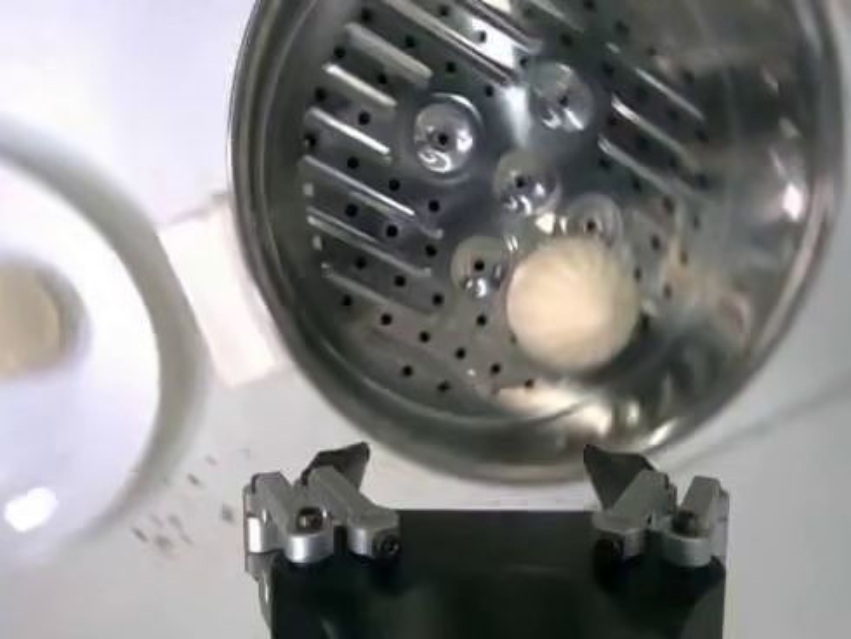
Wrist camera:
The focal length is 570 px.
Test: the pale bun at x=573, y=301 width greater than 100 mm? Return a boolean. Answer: False
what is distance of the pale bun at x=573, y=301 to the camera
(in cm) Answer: 30.5 cm.
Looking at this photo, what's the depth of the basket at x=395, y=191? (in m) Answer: 0.312 m.
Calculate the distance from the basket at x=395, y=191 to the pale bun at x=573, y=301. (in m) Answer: 0.114 m.
